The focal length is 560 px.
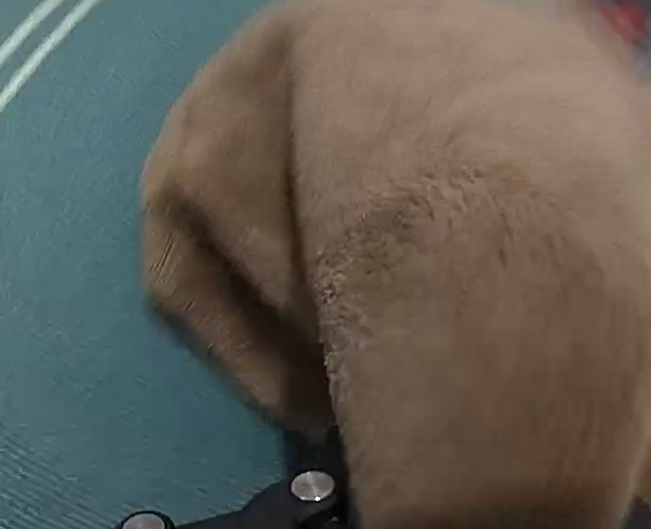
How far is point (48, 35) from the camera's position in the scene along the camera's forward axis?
0.554 feet

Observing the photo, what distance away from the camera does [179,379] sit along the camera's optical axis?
159mm

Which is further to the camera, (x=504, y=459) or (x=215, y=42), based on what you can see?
(x=215, y=42)

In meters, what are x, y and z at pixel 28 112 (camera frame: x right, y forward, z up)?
(-0.099, 0.158, 0.046)

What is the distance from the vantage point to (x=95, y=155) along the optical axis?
0.550 feet

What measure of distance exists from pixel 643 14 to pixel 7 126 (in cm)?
226.2

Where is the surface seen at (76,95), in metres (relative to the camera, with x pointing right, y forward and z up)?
(-0.087, 0.170, 0.054)

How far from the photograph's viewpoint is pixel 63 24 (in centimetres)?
17.4

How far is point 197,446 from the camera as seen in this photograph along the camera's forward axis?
15.4 cm

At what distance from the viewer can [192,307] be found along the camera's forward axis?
0.518ft

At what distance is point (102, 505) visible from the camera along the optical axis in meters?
0.130

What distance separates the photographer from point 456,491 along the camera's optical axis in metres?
0.064

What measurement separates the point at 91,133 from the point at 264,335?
0.285 ft

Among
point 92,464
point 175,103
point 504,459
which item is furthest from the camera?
point 175,103

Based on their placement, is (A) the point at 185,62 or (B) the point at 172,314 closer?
(B) the point at 172,314

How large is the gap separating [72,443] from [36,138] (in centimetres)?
9.1

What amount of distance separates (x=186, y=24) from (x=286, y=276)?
126mm

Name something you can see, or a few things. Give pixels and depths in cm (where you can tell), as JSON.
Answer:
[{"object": "brown fleece garment", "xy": [473, 253]}, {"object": "teal rug", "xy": [0, 253], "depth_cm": 14.0}]
